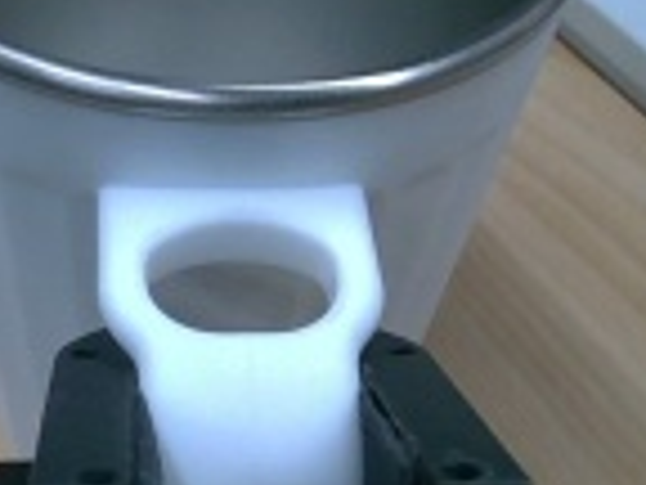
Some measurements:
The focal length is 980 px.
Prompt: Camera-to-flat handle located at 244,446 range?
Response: 8 cm.

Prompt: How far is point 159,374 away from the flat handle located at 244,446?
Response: 1 cm.

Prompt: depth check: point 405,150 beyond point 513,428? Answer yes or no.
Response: No.

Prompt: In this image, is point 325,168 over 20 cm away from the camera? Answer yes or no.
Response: No.

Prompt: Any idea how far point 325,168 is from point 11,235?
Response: 3 cm.

